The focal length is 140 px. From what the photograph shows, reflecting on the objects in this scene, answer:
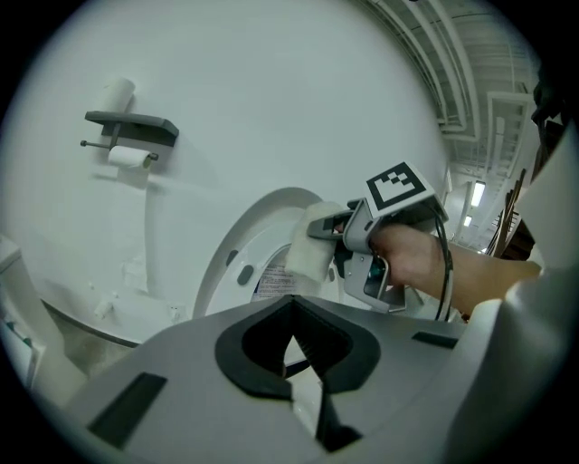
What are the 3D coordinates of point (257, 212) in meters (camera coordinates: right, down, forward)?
(-0.066, -0.037, 0.268)

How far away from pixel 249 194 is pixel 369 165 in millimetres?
571

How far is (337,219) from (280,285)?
0.236 meters

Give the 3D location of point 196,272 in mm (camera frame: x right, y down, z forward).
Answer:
(-319, 141, 402)

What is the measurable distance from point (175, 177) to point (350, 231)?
0.437 metres

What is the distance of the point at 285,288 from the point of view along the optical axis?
13.66 inches

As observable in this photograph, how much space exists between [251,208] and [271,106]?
353mm

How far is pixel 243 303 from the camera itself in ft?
0.747

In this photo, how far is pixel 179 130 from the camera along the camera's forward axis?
0.842 ft

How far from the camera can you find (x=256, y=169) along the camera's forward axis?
0.383m

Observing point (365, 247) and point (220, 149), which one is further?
point (220, 149)

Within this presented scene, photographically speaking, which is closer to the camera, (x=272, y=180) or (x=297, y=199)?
(x=297, y=199)

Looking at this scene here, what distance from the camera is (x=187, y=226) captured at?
13.80 inches

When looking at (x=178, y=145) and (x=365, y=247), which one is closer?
(x=365, y=247)

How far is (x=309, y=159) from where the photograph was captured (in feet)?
1.446

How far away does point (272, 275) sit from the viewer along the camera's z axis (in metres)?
0.323

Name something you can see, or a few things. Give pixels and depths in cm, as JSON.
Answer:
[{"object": "cloth", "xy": [311, 242], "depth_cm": 23.6}, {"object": "lid", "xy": [257, 223], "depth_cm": 28.1}]

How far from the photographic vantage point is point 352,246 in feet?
0.475
